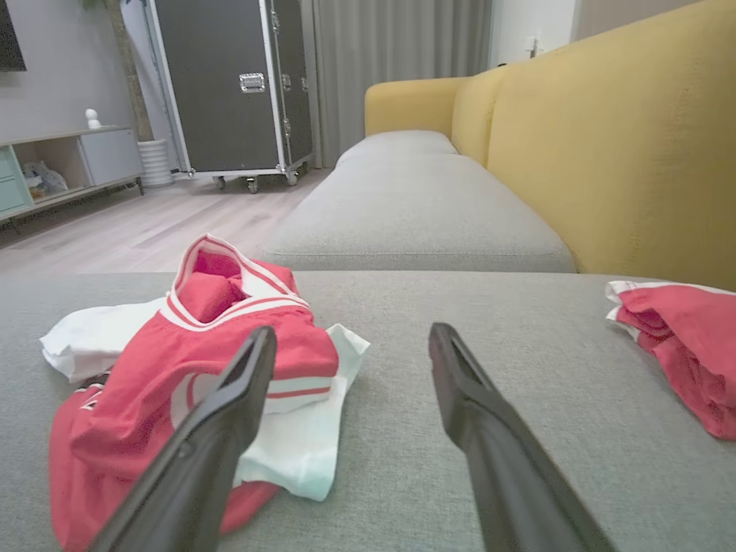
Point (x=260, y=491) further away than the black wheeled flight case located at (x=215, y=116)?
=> No
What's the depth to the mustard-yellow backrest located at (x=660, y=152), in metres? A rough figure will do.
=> 0.5
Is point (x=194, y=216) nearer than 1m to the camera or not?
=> No
